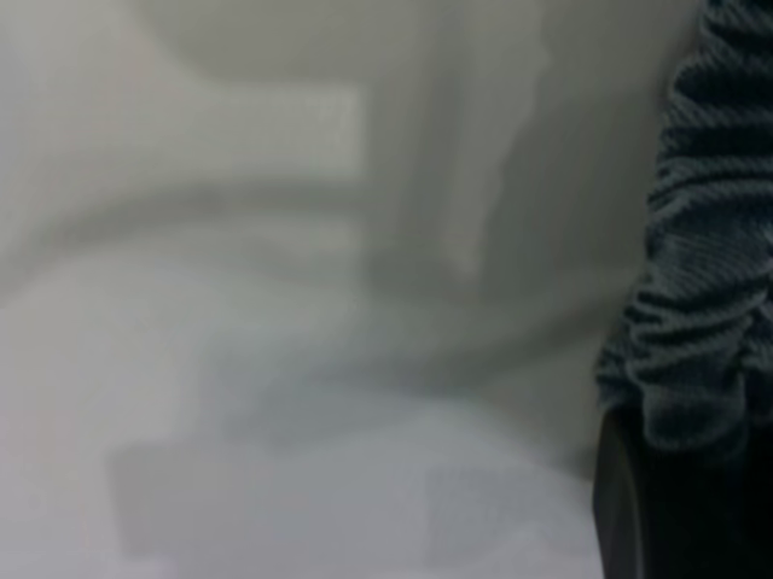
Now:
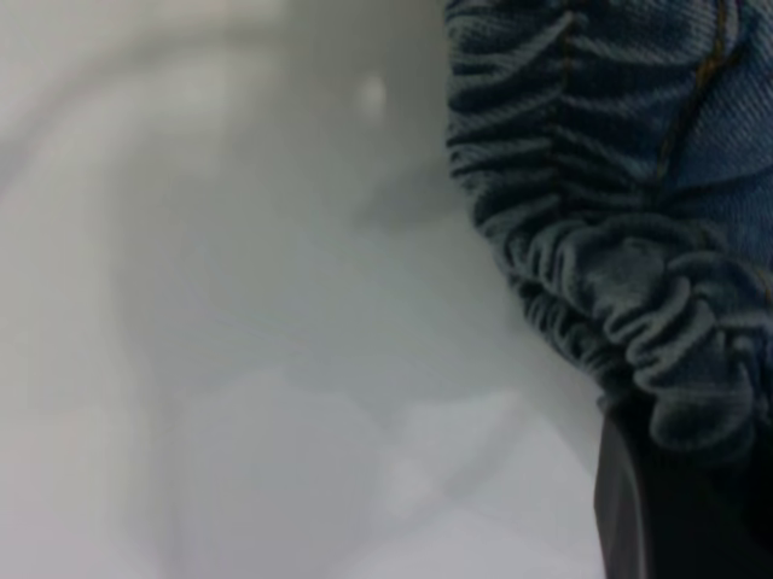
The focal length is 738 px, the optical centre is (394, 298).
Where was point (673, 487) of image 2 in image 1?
on the gripper
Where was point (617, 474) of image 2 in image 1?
on the gripper
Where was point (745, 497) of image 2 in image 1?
on the gripper
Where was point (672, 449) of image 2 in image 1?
on the gripper
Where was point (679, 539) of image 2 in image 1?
on the gripper
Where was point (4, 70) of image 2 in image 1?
out of view
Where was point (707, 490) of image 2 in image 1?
on the gripper
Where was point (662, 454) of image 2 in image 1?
on the gripper
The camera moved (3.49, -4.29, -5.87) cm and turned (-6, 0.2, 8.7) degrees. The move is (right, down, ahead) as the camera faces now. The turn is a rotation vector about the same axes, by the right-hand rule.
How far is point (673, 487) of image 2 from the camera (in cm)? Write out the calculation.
Same point in image 1: it moves with the camera, so can't triangulate
Depth ≈ 10.1 cm
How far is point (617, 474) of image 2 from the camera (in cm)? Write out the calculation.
Same point in image 1: it moves with the camera, so can't triangulate
Depth ≈ 11.7 cm
